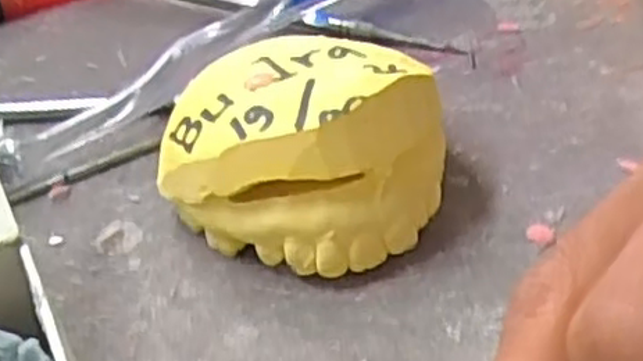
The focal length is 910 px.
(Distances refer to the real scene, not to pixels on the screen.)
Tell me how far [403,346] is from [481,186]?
2.04 inches

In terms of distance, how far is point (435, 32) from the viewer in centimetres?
26.5

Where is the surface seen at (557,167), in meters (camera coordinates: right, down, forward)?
(0.056, -0.003, 0.212)

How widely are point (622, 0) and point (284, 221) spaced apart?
0.147 meters

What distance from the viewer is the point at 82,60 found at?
274mm

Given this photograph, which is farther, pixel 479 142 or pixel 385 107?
pixel 479 142

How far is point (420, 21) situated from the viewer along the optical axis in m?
0.273

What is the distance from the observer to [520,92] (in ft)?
0.783

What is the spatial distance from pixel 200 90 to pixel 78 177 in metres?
0.046

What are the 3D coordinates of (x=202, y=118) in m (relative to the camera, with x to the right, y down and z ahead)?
(-0.025, -0.013, 0.193)

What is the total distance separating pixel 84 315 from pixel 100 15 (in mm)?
132

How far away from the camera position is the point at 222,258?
19.8 centimetres

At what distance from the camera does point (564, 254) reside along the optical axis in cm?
12.4

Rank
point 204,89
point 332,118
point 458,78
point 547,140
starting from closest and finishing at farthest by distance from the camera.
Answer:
1. point 332,118
2. point 204,89
3. point 547,140
4. point 458,78

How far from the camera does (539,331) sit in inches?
4.67

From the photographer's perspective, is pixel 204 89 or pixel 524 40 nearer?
pixel 204 89

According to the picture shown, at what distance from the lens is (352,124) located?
7.05 inches

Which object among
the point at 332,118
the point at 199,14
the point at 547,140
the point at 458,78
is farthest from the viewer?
the point at 199,14

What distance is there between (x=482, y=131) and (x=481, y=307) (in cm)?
6.0

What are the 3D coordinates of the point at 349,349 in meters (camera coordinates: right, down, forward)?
(0.005, 0.032, 0.175)

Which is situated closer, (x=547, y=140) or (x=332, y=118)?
(x=332, y=118)

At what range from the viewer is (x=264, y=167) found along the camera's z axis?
179 millimetres

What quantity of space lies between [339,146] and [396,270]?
1.21 inches
